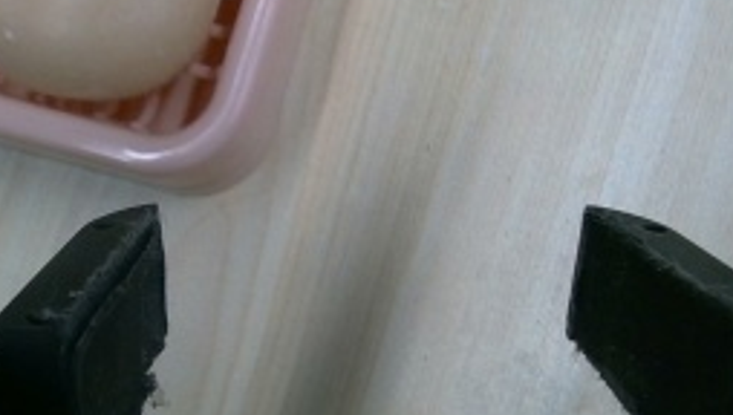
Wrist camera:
Input: Pick the nearer of point <569, 119> and the pink slatted soap dish near <238, 108>.
A) the pink slatted soap dish near <238, 108> B) point <569, 119>
Output: A) the pink slatted soap dish near <238, 108>
Input: From the camera, how far is point <223, 257>?
A) 15.4 cm B) 22.4 cm C) 7.3 cm D) 10.6 cm
Output: A) 15.4 cm
Input: How far from the camera would you say point <304, 139> is?
A) 22.5 cm B) 15.7 cm
Output: B) 15.7 cm
Input: Where along the depth axis is point <552, 338>, counting from the camera?
A) 3.9 cm B) 7.8 cm C) 15.8 cm
Output: C) 15.8 cm
Input: What's the camera depth reading for point <376, 85>?
A) 15.9 cm B) 5.2 cm C) 9.1 cm D) 3.0 cm
Output: A) 15.9 cm
Input: Estimate how far from the lens point <653, 15> is.
A) 10.6 cm B) 16.4 cm C) 25.2 cm D) 38.9 cm
Output: B) 16.4 cm
Input: Not the pixel distance, the real one: how far is the pink slatted soap dish near <238, 108> from point <569, 119>?
A) 8.4 cm B) 13.1 cm
Output: A) 8.4 cm
